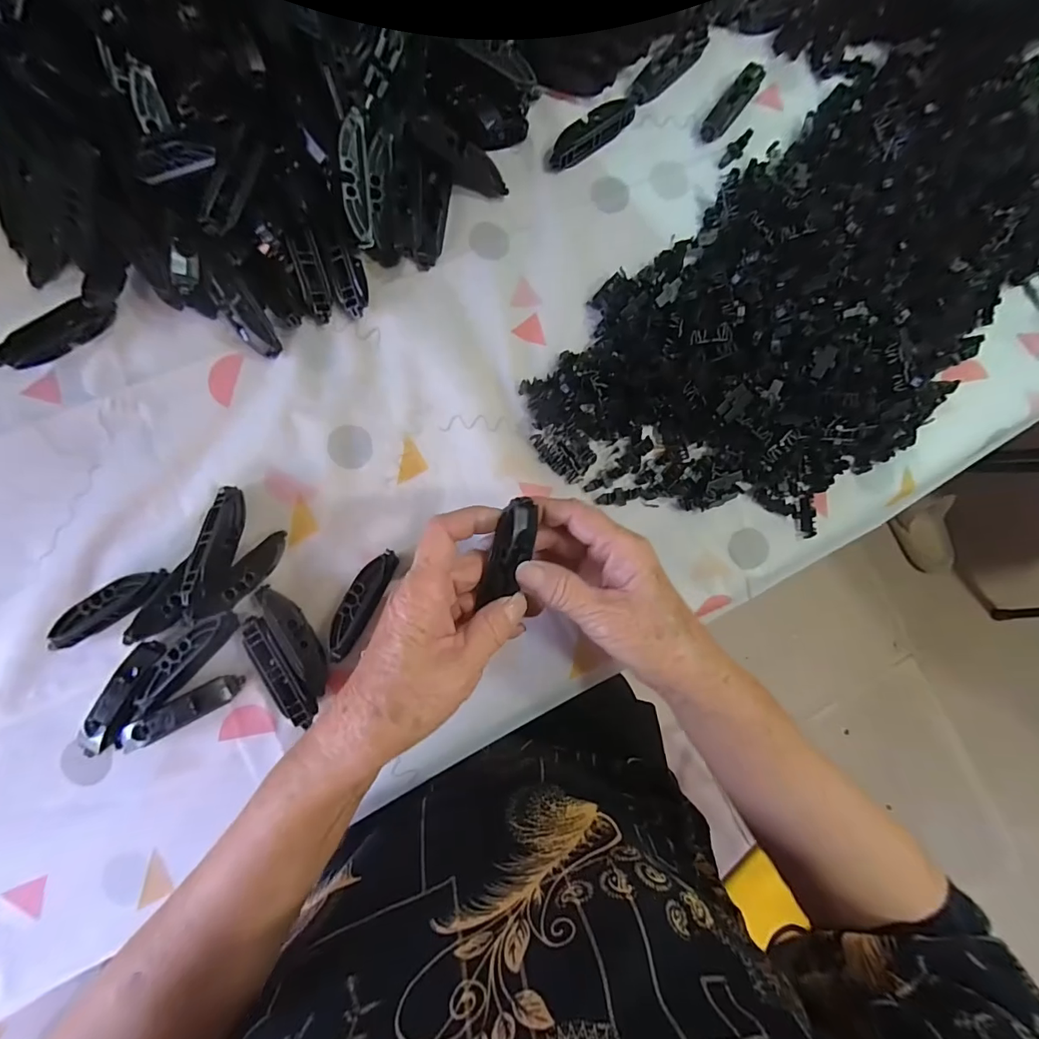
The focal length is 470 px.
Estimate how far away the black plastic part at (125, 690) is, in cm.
30.8
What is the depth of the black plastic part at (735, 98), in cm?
38.0
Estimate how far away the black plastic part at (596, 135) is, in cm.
36.9
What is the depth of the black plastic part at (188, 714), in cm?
31.1
